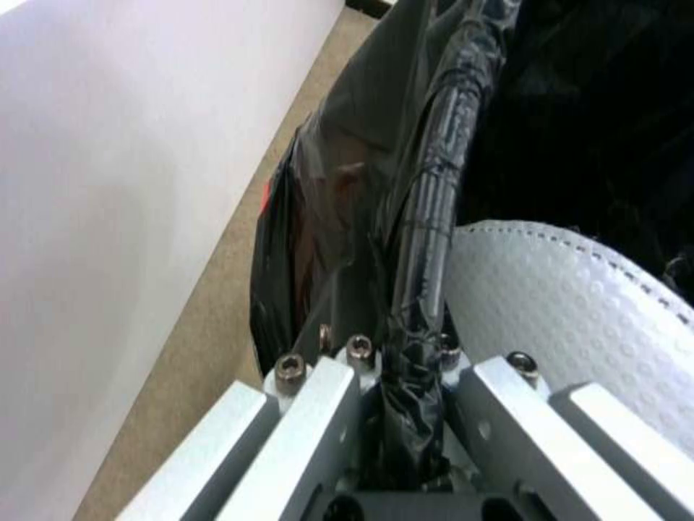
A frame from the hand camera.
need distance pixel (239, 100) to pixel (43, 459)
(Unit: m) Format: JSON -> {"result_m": 0.439}
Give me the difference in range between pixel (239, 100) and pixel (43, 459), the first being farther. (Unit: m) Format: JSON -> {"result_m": 0.253}
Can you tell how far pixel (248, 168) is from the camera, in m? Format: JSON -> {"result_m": 0.697}
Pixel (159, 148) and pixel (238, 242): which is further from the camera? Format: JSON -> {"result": "pixel (238, 242)"}
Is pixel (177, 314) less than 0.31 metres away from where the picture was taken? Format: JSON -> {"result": false}
